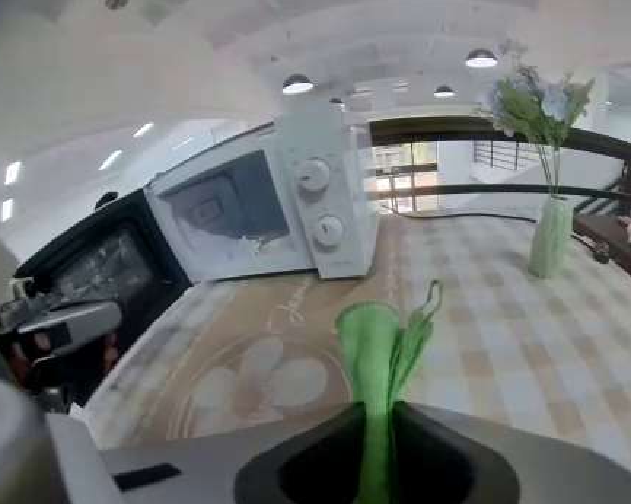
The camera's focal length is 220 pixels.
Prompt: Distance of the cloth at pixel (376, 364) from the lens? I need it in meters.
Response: Maybe 0.095 m.

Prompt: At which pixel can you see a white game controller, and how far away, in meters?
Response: There isn't a white game controller in this view.

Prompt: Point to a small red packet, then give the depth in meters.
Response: I can't spot any small red packet.

